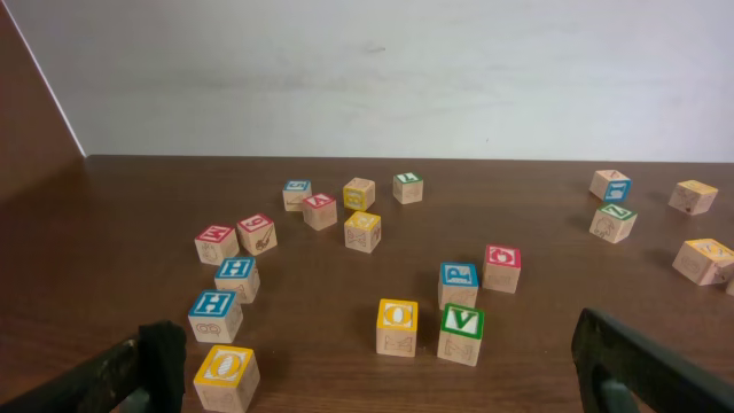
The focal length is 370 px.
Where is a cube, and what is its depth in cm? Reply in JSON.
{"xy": [398, 311], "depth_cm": 28.9}
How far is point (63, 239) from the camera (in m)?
0.434
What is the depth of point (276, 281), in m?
0.365
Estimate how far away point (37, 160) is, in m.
0.591
